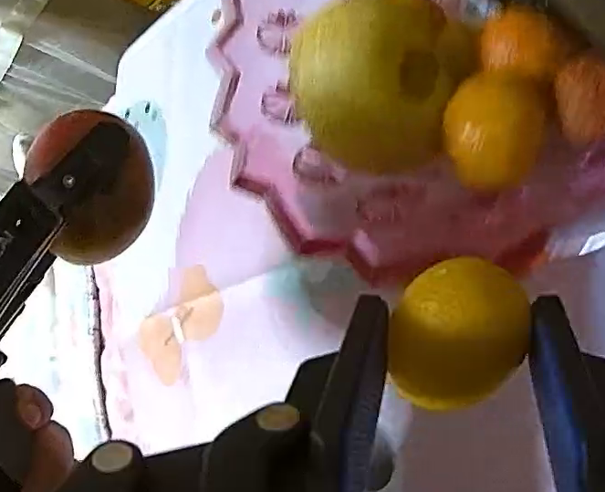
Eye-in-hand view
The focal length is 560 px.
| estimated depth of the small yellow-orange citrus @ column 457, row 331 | 11 cm |
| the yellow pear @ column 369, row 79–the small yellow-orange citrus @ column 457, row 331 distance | 11 cm |
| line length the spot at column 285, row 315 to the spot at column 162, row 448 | 18 cm |
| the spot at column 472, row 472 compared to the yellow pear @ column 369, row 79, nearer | the yellow pear @ column 369, row 79 |
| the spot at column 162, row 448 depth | 40 cm |
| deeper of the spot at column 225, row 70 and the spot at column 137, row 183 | the spot at column 225, row 70 |
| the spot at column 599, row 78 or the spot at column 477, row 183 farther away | the spot at column 477, row 183 |
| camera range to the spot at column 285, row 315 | 32 cm |
